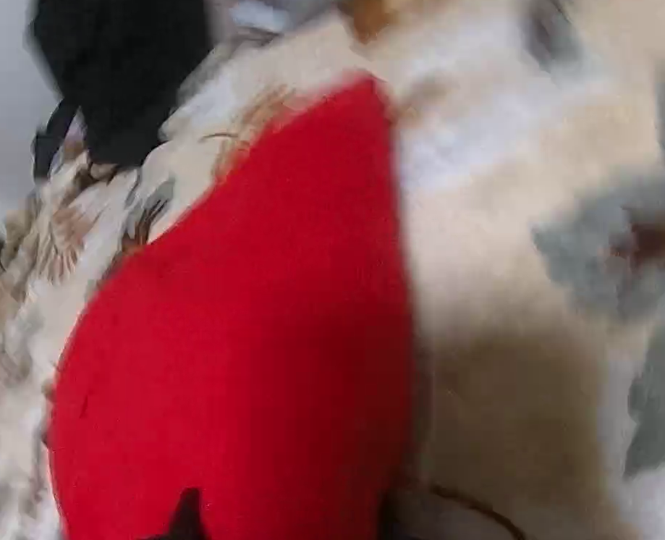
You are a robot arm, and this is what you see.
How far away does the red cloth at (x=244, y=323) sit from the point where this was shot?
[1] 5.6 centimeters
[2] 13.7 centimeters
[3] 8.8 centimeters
2
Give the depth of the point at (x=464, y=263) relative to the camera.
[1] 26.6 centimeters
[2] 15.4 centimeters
2
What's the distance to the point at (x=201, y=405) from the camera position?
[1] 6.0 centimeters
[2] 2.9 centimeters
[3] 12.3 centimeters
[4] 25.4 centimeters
3
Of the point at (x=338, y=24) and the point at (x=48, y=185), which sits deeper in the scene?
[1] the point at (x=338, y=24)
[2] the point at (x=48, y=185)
2
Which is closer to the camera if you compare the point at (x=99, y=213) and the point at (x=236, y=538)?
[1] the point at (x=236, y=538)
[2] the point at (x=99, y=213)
1
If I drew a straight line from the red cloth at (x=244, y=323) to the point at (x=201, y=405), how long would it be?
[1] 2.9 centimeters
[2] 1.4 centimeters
1
